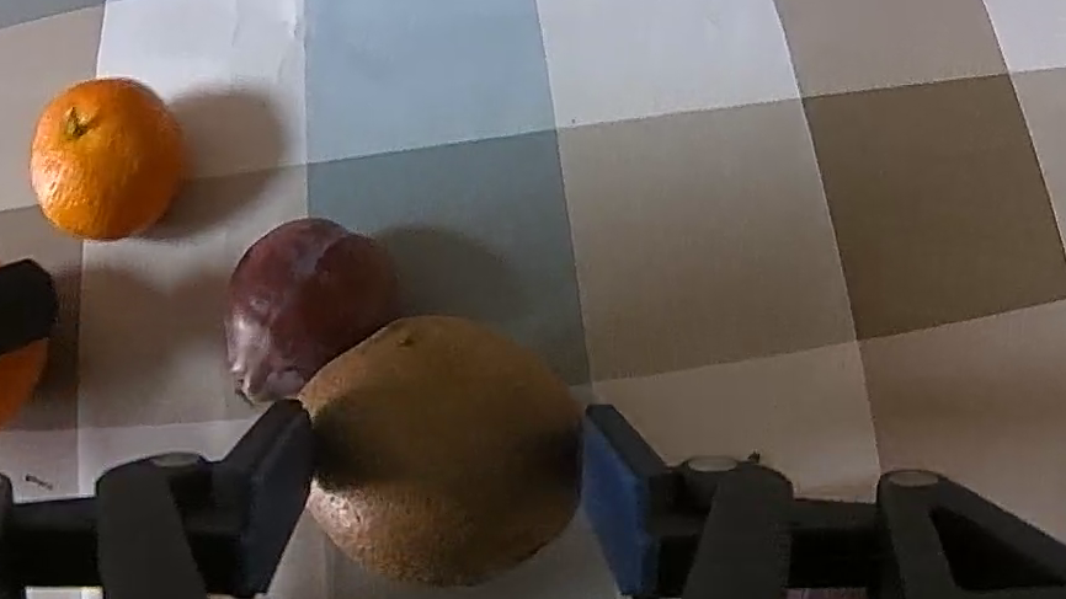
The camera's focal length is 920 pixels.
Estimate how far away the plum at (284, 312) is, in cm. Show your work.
Physical size ≈ 4.1 cm
Endpoints: (226, 359), (373, 242)
Size in pixels = √((373 − 226)² + (359 − 242)²) = 188 px
Distance = focal length × physical size / size in pixels = 920 × 4.1 / 188 = 20.1 cm
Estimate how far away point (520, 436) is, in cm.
13.2
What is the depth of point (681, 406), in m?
0.198
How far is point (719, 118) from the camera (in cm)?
22.3
